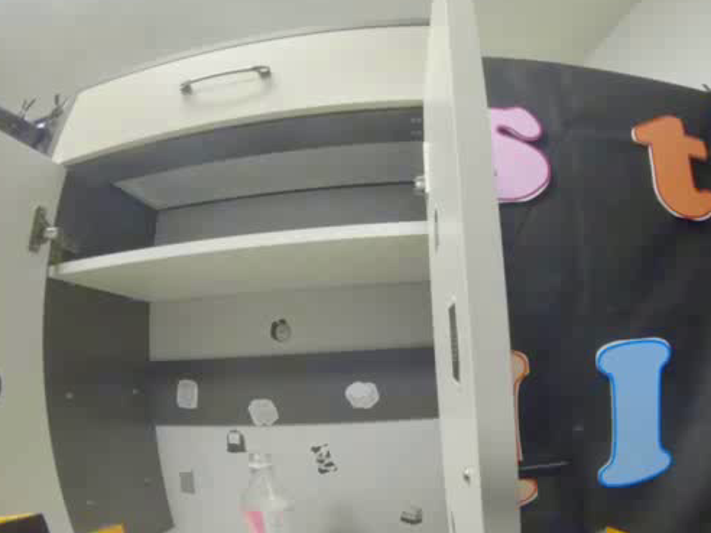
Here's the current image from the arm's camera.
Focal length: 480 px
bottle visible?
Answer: Yes.
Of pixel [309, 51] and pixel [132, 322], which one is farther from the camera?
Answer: Pixel [132, 322].
